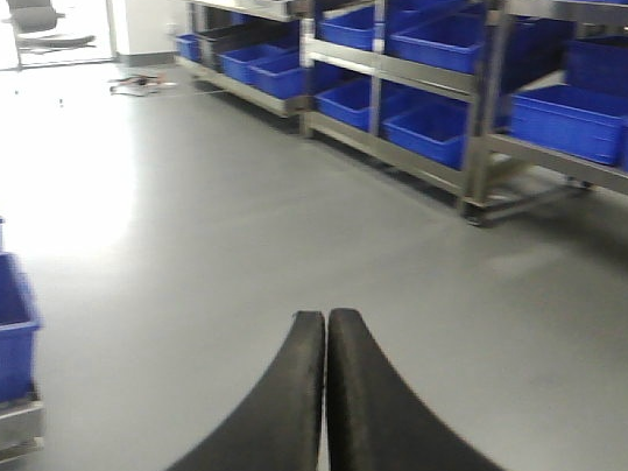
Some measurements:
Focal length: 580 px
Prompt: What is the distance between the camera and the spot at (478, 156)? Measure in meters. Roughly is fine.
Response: Around 2.36 m

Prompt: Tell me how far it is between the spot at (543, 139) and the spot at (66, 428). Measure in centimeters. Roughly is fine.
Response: Around 181 cm

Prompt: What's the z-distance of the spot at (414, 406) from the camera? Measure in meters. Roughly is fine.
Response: Around 0.08 m

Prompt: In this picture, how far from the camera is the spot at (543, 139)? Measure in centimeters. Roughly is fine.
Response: Around 214 cm

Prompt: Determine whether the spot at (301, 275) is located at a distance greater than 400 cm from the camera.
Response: No

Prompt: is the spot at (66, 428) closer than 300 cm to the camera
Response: Yes

